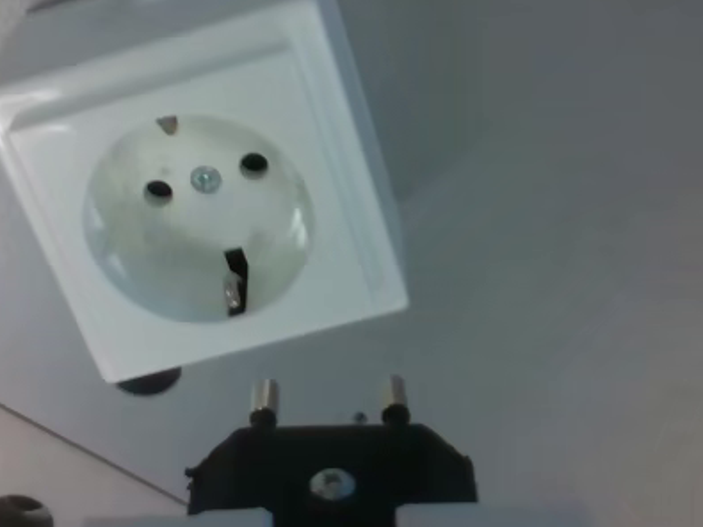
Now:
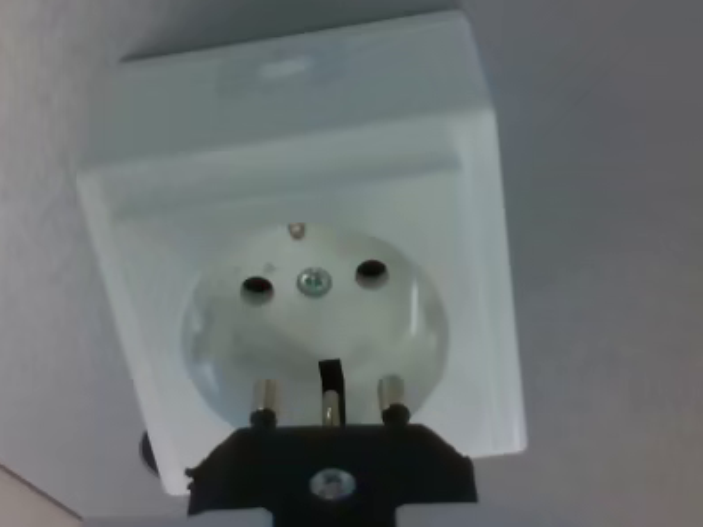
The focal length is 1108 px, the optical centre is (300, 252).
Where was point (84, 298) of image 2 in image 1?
[32, 233]
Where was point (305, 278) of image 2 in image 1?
[197, 177]
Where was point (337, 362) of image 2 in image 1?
[239, 250]
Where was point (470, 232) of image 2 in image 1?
[314, 108]
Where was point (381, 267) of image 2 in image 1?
[263, 161]
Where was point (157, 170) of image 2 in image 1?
[39, 86]
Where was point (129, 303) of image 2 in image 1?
[36, 207]
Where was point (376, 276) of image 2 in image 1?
[260, 170]
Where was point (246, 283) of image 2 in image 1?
[148, 188]
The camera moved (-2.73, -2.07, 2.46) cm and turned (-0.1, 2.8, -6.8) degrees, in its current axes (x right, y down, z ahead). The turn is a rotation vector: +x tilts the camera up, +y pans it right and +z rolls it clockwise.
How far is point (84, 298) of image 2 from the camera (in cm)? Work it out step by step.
Match in image 1: (32, 233)
Lens distortion: small
Corrected for the turn = (32, 233) rotated by (0.1, -2.8, 6.8) degrees = (-22, 196)
Shift in x = -22 − 84 = -106 px
Pixels from centre = -22 − 300 = -322 px
Depth = (focal length × move right − pixels from centre × move ahead) ÷ shift = (1108 × (-2.73) − (-322) × 2.46) ÷ (-106) = (-3024.84 − (-792.12)) ÷ (-106) = -2232.72 ÷ (-106) = 21.1 cm
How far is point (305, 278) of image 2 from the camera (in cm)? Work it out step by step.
Match in image 1: (197, 177)
Lens distortion: small
Corrected for the turn = (197, 177) rotated by (0.1, -2.8, 6.8) degrees = (152, 160)
Shift in x = 152 − 305 = -153 px
Pixels from centre = 152 − 300 = -148 px
Depth = (focal length × move right − pixels from centre × move ahead) ÷ shift = (1108 × (-2.73) − (-148) × 2.46) ÷ (-153) = (-3024.84 − (-364.08)) ÷ (-153) = -2660.76 ÷ (-153) = 17.4 cm
